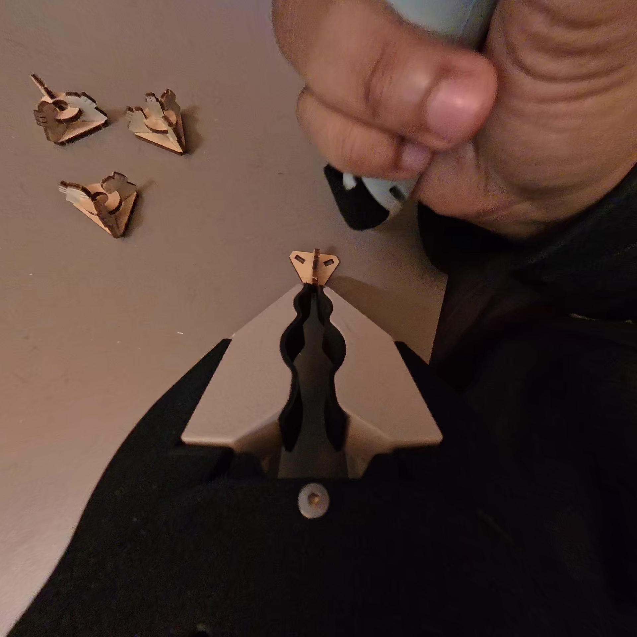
Distance from point (167, 195) to point (151, 153), in inches? Roughly is fine. Answer in a sentence.
=> The distance from point (151, 153) to point (167, 195) is 1 in.
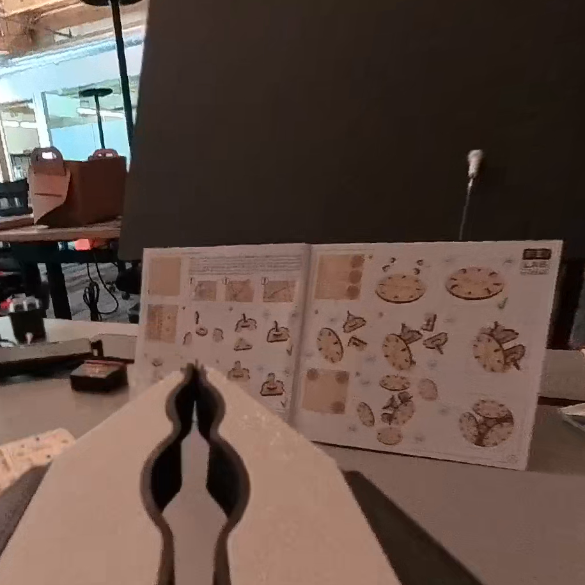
Distance from point (407, 476) to point (553, 305), in inches? Roughly is fine. Answer in a sentence.
=> The distance from point (553, 305) to point (407, 476) is 6 in.
